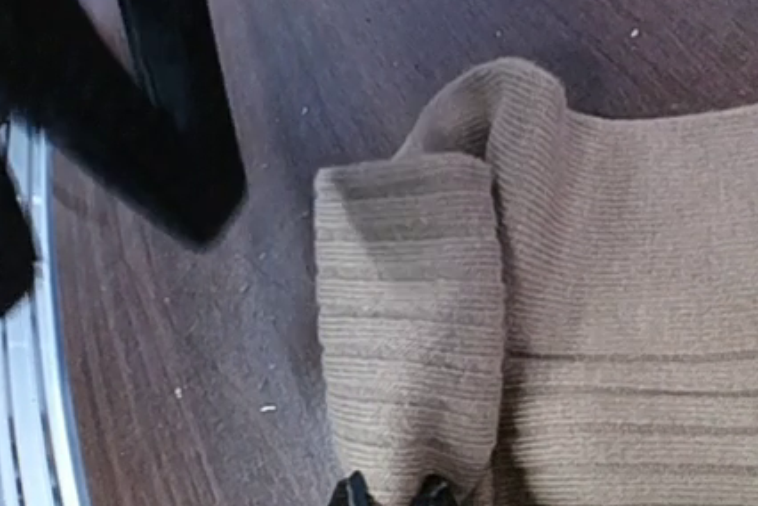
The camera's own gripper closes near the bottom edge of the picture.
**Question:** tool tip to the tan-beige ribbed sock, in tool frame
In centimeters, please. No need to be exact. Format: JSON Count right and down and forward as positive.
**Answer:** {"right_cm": 4, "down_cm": -3, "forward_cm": 0}

